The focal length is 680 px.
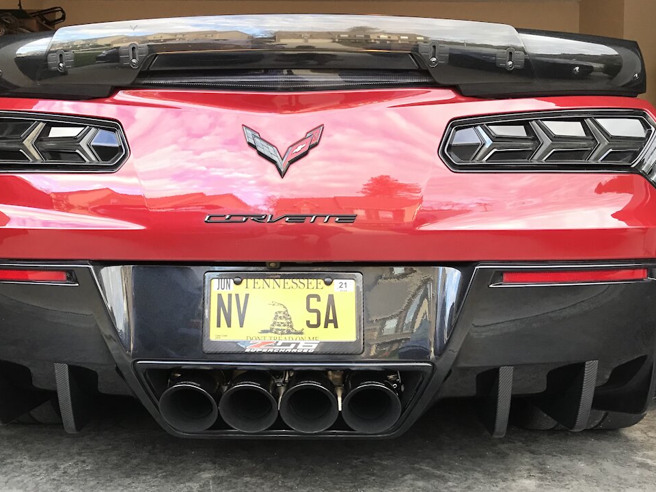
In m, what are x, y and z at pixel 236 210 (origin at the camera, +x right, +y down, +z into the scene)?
(-0.16, -0.06, 1.16)

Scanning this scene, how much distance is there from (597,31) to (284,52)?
9.11 meters

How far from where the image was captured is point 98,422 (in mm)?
1841

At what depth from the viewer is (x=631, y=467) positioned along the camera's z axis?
1.59 metres

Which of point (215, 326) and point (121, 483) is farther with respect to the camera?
point (121, 483)

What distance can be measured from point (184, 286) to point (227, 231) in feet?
0.42

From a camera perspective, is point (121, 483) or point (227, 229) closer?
point (227, 229)

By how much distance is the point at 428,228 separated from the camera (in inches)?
46.1

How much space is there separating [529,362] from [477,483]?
0.36 meters

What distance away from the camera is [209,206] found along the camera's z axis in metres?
1.17

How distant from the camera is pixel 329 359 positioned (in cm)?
119

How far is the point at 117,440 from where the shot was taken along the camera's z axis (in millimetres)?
1695

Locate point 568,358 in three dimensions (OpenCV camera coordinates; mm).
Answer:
(446, 208, 1272)

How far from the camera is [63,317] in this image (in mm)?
1225

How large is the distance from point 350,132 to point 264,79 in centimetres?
20

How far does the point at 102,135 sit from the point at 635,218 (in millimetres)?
979

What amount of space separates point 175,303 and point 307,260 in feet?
0.81

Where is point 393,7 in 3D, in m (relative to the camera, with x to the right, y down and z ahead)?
(0.94, -3.45, 9.85)

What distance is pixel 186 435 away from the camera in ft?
4.06

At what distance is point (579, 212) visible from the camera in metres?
1.21
